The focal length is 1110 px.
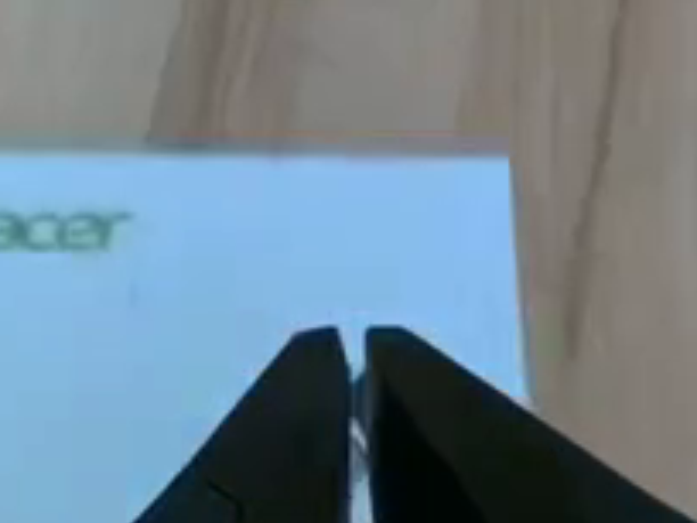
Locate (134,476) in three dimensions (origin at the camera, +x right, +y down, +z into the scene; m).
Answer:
(-0.028, 0.028, 0.147)

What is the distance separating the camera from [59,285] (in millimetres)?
149

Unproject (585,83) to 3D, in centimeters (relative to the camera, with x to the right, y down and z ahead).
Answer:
(3.8, -2.9, 18.4)

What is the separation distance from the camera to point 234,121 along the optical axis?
16.3 centimetres

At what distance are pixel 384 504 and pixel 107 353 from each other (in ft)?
0.208

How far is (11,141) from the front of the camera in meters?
0.152

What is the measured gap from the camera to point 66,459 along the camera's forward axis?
0.145 meters

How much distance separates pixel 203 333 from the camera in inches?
5.95

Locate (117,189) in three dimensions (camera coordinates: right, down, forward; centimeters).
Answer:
(-3.2, -1.0, 15.2)

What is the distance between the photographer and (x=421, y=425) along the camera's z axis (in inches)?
3.35

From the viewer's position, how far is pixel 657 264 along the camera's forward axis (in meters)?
0.184

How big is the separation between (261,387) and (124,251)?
6.5 cm

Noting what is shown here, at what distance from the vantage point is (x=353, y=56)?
6.73 inches

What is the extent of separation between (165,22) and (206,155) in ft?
0.070

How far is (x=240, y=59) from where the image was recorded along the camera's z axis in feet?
0.541
